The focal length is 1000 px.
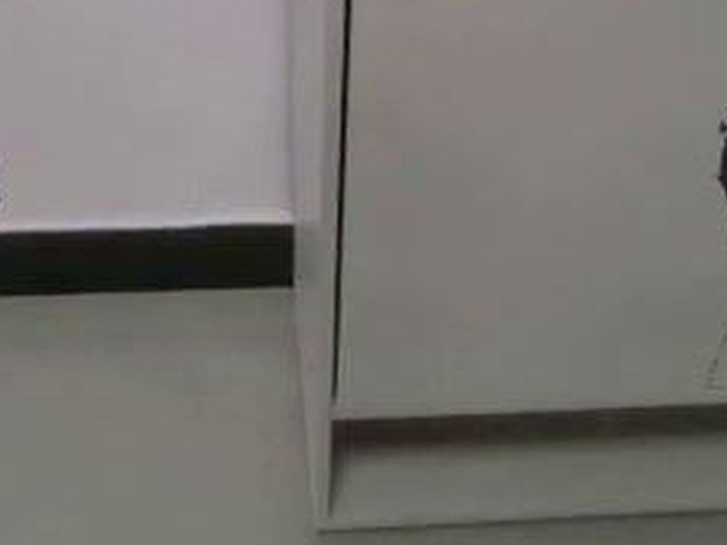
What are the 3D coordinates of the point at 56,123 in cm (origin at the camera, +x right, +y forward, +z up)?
(-26.6, 82.4, 12.8)

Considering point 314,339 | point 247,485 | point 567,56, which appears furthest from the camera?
point 247,485

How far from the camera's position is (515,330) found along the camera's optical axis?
67.1cm

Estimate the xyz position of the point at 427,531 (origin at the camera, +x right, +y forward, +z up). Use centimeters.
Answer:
(4.7, 81.4, -20.3)

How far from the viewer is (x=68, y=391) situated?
2.830ft

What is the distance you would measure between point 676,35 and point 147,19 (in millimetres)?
426

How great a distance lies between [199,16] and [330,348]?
305mm

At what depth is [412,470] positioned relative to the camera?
825mm

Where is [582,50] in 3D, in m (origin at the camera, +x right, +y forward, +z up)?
(0.114, 0.525, 0.118)

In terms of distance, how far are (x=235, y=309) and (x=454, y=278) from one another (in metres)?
0.347

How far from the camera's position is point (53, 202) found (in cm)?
87.7

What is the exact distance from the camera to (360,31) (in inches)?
19.41

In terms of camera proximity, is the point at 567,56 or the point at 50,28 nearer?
the point at 567,56

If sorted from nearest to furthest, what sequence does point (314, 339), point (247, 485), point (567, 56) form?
point (567, 56) < point (314, 339) < point (247, 485)

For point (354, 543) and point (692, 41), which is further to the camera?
point (354, 543)

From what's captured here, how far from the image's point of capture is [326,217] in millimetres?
573

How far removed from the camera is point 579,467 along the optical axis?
33.07 inches

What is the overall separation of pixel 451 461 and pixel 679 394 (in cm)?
19.1

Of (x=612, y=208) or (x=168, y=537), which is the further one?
(x=168, y=537)

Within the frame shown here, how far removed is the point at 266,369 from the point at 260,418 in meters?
0.047

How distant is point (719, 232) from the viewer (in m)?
0.635

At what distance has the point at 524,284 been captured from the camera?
0.643 metres

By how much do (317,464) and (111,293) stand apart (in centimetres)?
29.9
